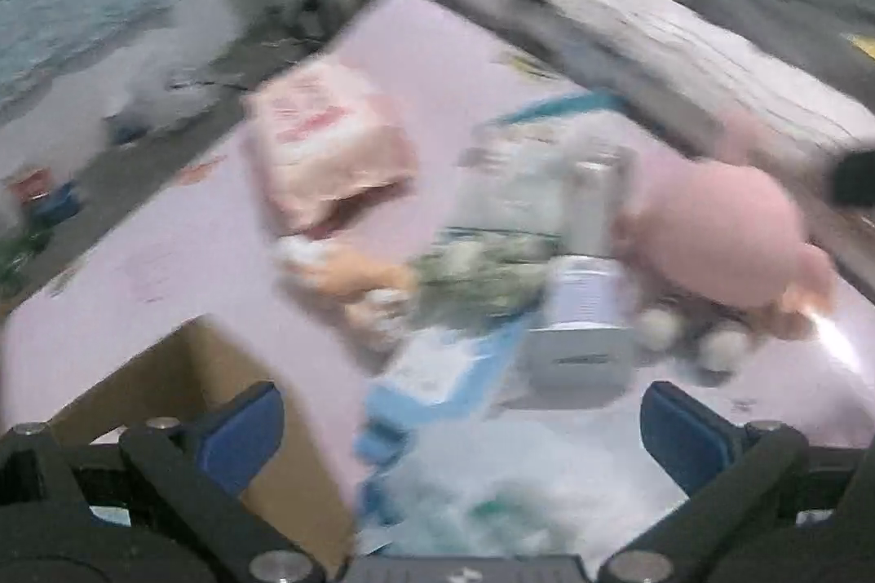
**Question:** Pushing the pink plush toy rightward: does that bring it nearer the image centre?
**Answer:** no

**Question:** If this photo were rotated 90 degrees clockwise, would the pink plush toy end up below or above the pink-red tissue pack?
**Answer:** below

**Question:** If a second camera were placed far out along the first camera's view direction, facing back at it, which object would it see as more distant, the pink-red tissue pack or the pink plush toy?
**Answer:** the pink plush toy

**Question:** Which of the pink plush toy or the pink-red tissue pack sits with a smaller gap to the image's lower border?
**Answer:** the pink plush toy

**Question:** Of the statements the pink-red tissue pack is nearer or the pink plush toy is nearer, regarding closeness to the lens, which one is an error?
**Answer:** the pink-red tissue pack is nearer

